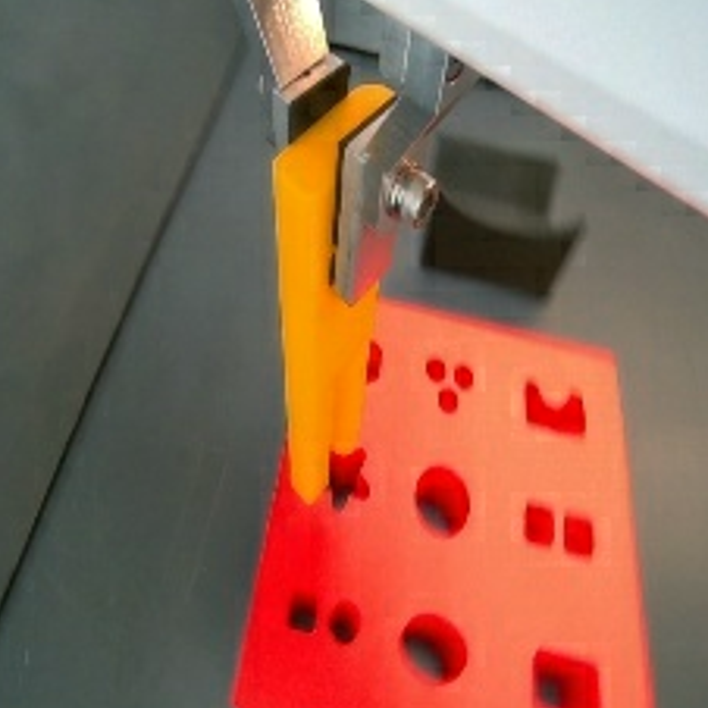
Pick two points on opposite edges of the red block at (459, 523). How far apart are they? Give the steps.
Physical size ≈ 23.0 cm
Edge pixels: (270, 523), (631, 523)
Size in the image = 631 - 270 = 361 px
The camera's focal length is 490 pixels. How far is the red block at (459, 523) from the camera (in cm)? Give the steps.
Distance from the camera = focal length × physical size / size in the image = 490 × 23.0 / 361 = 31.2 cm
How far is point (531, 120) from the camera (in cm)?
54.8
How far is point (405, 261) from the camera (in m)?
0.463
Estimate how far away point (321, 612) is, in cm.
29.0
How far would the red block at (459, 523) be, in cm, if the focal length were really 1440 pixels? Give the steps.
Distance from the camera = focal length × physical size / size in the image = 1440 × 23.0 / 361 = 91.7 cm
